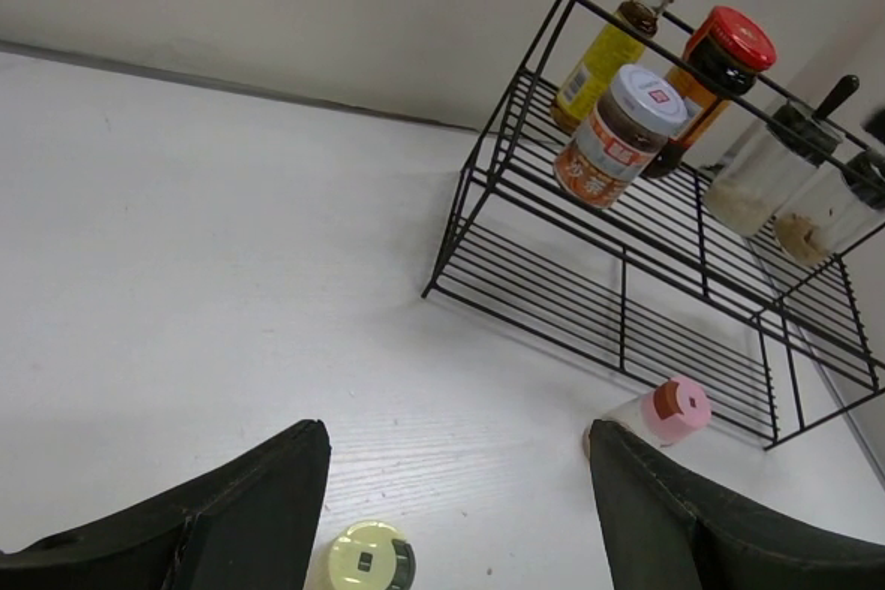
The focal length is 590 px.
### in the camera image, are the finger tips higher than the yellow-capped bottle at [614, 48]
no

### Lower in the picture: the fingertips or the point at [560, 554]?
the point at [560, 554]

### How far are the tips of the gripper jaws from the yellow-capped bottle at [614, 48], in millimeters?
432

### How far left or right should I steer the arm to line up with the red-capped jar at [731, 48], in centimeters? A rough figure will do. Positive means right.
20

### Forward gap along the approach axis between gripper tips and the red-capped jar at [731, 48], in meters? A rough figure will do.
0.39

